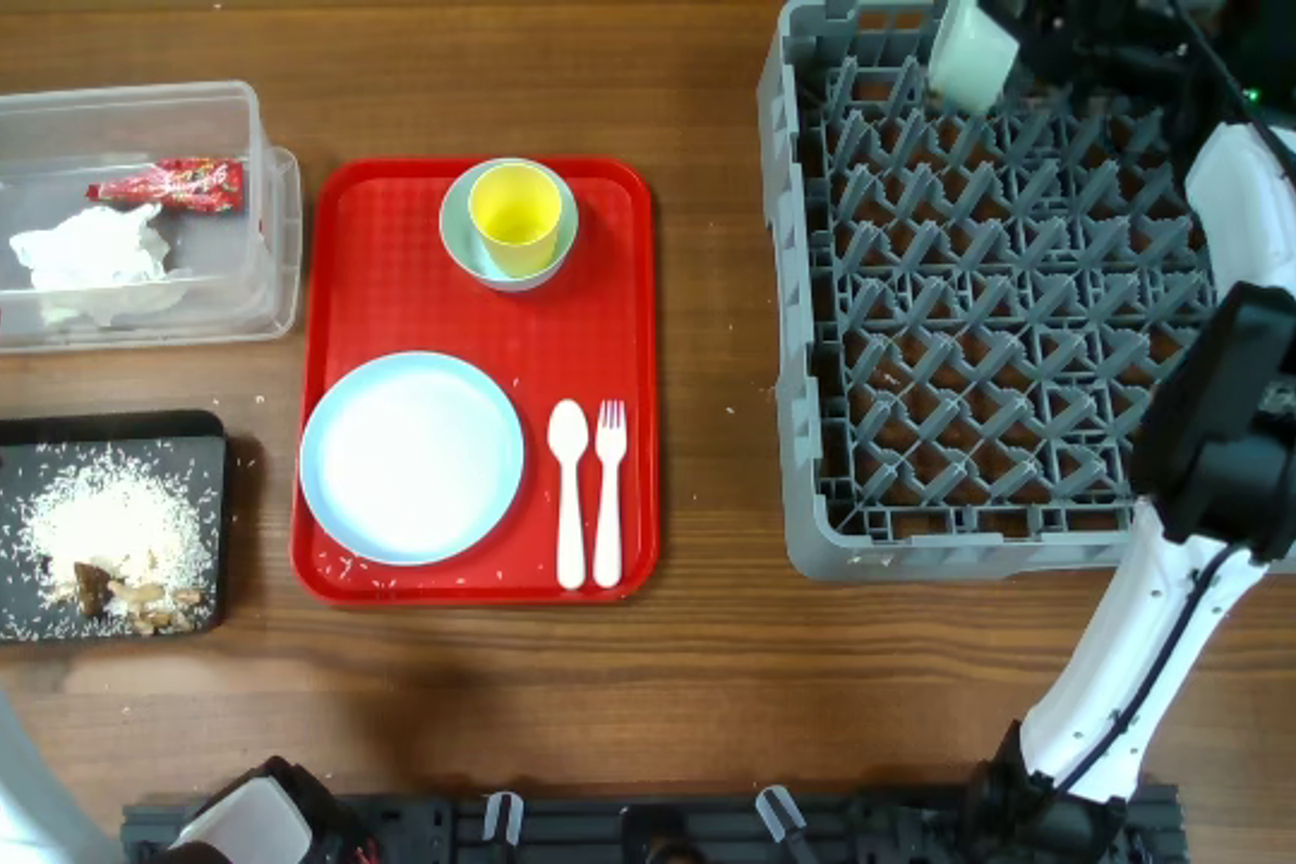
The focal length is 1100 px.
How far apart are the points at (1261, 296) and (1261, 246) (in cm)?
6.2
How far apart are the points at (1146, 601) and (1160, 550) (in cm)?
3.4
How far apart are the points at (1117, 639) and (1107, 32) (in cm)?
40.2
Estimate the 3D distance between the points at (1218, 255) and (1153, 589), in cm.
20.1
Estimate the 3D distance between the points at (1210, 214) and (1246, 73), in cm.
12.2
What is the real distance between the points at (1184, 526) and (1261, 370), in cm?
9.1
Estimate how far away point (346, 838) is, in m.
0.73
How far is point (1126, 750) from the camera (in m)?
0.66
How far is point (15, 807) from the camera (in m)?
0.39
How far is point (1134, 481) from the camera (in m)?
0.61
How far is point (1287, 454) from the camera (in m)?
0.56
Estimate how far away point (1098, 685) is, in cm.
64.2
